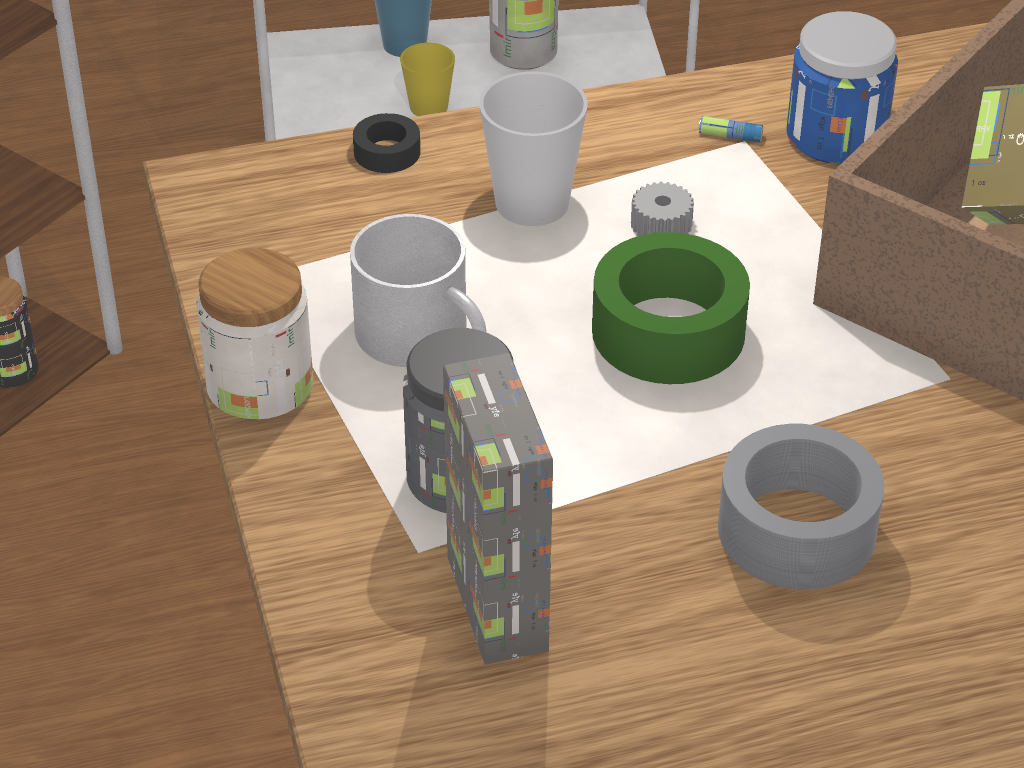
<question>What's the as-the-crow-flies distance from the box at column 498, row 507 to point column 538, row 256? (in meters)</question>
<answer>0.42 m</answer>
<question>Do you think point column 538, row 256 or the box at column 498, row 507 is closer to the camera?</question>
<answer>the box at column 498, row 507</answer>
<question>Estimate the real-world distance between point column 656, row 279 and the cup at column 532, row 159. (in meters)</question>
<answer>0.13 m</answer>
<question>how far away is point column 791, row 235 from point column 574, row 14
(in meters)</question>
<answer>1.38 m</answer>
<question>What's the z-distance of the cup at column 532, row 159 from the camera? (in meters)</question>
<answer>1.68 m</answer>
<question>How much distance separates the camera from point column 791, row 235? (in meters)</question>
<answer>1.73 m</answer>
